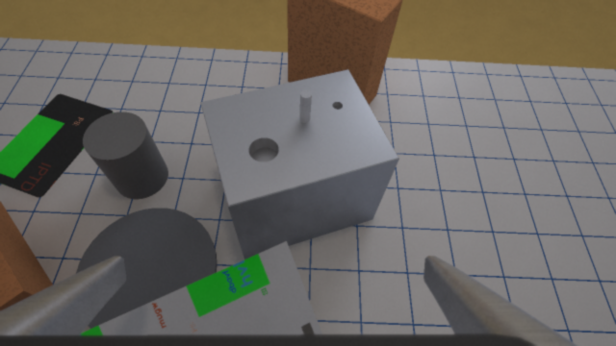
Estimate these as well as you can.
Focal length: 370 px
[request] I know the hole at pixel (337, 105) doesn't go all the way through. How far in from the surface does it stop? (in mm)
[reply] roughly 3 mm
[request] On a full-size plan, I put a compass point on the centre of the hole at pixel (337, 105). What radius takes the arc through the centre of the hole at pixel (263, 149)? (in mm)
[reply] roughly 52 mm
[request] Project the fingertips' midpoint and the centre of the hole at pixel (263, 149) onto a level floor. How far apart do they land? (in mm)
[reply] roughly 78 mm
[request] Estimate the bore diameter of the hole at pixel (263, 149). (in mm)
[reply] roughly 16 mm
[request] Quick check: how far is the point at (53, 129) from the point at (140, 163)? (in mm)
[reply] roughly 112 mm
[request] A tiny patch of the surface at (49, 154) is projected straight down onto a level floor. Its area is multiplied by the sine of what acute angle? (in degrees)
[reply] roughly 90°
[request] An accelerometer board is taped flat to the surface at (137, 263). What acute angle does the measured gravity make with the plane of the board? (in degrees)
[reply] roughly 90°
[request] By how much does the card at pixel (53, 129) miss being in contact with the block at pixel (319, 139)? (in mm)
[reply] roughly 107 mm
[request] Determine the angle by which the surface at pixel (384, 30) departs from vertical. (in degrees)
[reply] roughly 1°
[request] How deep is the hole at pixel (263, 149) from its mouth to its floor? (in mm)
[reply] roughly 9 mm
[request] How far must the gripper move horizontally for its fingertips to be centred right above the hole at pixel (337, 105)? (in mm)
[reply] roughly 113 mm
